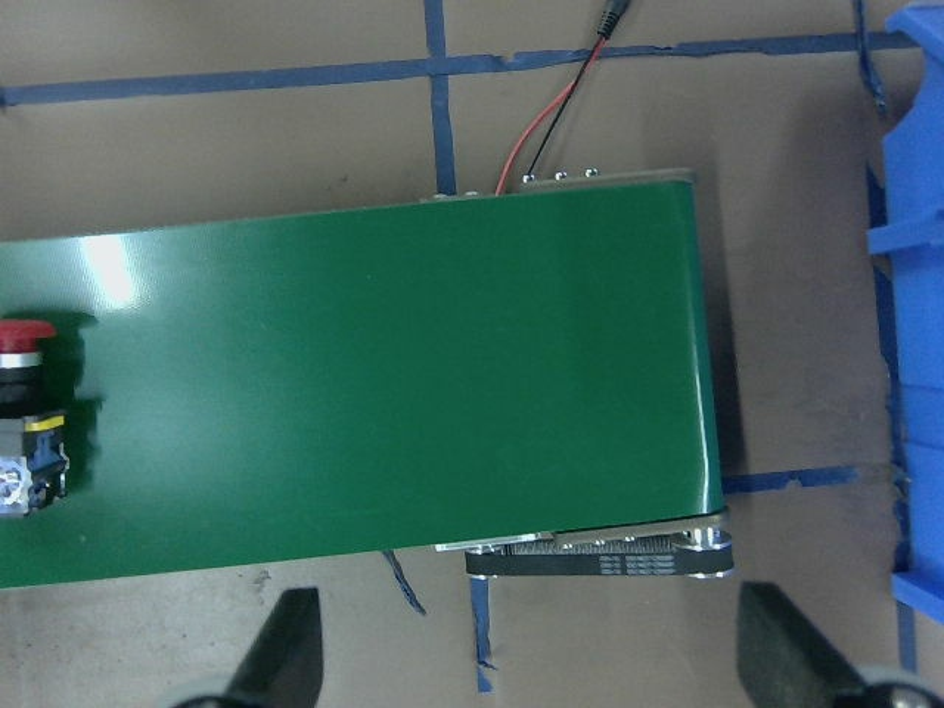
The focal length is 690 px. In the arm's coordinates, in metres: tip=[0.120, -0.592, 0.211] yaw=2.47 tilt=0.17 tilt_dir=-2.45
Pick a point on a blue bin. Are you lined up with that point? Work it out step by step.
Blue bin: at (912, 236)
Spot straight below the gripper: (492, 501)
Offset right in the image ~ 0.212 m
Offset up in the image ~ 0.120 m
Image right, in the arm's axes = (cos(yaw), sin(yaw)) = (cos(2.47), sin(2.47)) = (-0.783, 0.622)
Image up, in the arm's axes = (-sin(yaw), cos(yaw)) = (-0.622, -0.783)
Move = offset right * image right + offset up * image up = 0.212 * (-0.783, 0.622) + 0.120 * (-0.622, -0.783) = (-0.241, 0.038) m
Target = tip + move = (0.120, -0.592) + (-0.241, 0.038) = (-0.121, -0.554) m
Distance to move = sqrt((-0.241)**2 + 0.038**2) = 0.244 m
Lined up (within 0.02 m)? 0.244 >= 0.02, so no
